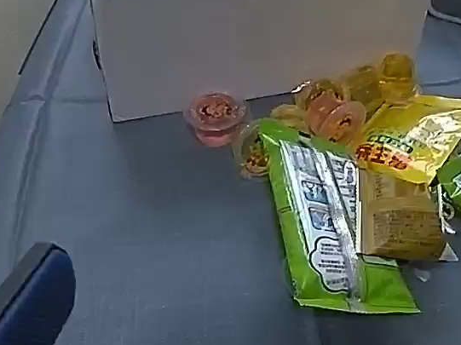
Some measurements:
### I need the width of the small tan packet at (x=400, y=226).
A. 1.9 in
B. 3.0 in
A. 1.9 in

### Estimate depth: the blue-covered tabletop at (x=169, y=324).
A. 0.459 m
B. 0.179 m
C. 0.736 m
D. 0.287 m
D. 0.287 m

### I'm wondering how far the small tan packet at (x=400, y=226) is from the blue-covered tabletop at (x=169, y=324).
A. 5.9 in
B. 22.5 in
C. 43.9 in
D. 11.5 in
A. 5.9 in

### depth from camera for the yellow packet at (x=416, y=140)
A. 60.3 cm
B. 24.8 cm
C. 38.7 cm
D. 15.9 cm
C. 38.7 cm

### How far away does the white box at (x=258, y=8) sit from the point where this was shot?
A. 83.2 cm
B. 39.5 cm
B. 39.5 cm

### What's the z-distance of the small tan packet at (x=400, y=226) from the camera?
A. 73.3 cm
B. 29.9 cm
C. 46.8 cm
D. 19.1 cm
B. 29.9 cm

